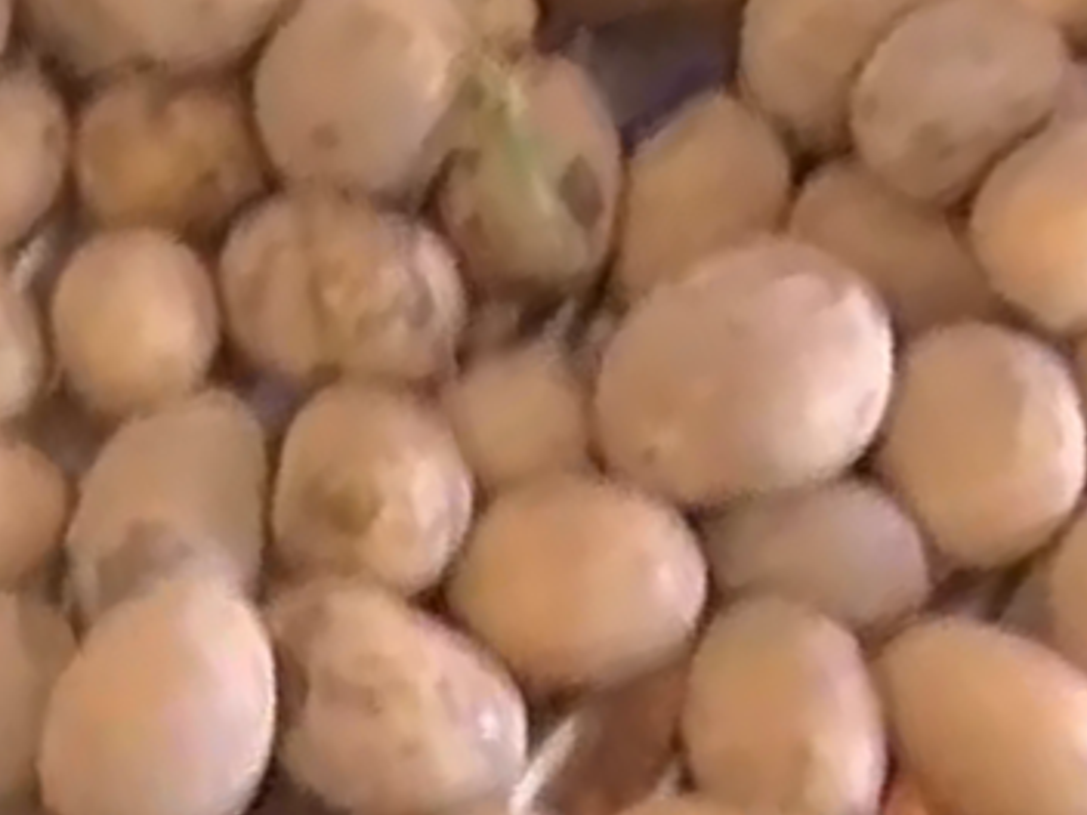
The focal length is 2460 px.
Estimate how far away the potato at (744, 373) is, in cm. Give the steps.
Endpoints: (598, 373), (895, 373)
Actual size ≈ 7.6 cm
Size in pixels = 895 − 598 = 297 px
Depth = focal length × actual size / size in pixels = 2460 × 7.6 / 297 = 62.9 cm
